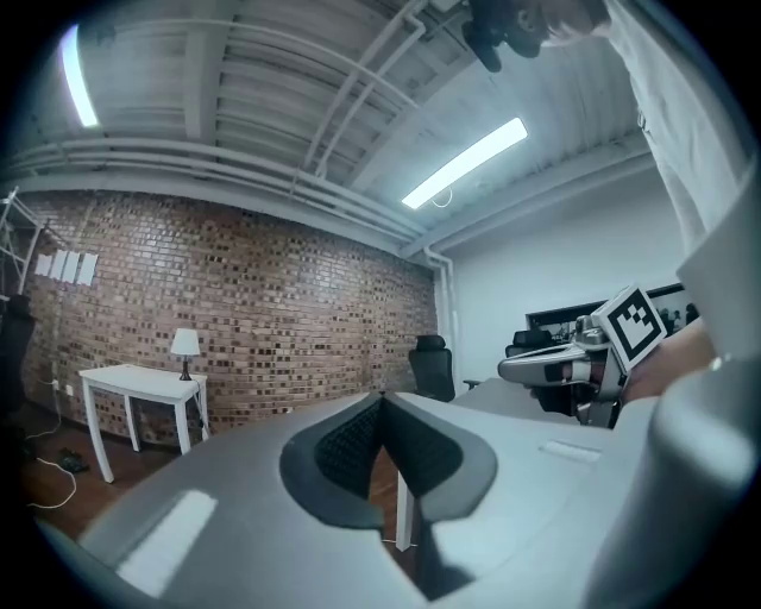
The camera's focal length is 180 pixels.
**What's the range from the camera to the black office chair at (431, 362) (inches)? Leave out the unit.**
71.2

